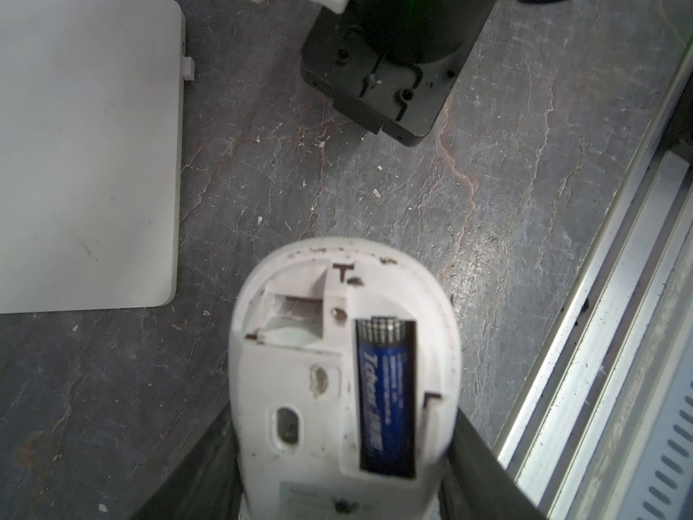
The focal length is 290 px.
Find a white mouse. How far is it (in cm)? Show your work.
Pixel: (321, 360)
Endpoints: (228, 378), (461, 378)
Apparent size = 461 - 228 = 233 px
True size ≈ 5.8 cm
Distance from the camera = focal length * true size / apparent size = 290 * 5.8 / 233 = 7.2 cm
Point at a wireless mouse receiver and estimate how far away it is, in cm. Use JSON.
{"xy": [188, 67], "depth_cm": 21.5}
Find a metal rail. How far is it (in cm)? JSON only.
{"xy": [636, 315], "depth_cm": 21.7}
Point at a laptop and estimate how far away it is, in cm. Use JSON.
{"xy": [42, 157], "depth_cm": 19.7}
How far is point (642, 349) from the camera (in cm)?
21.3
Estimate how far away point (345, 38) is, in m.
0.13
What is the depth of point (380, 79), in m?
0.13
